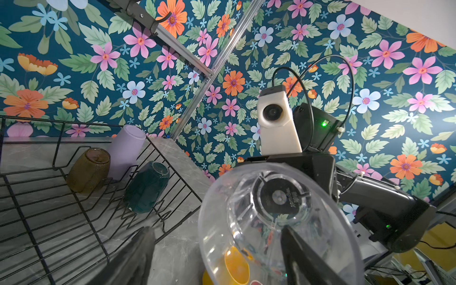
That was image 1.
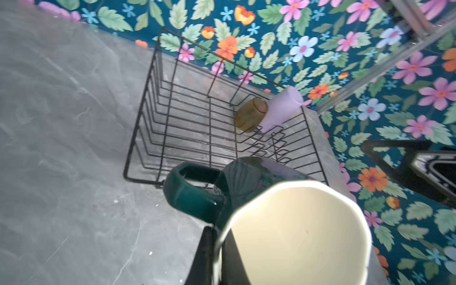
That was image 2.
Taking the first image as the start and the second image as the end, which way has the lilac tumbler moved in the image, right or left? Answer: Right.
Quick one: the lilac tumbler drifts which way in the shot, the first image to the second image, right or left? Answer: Right.
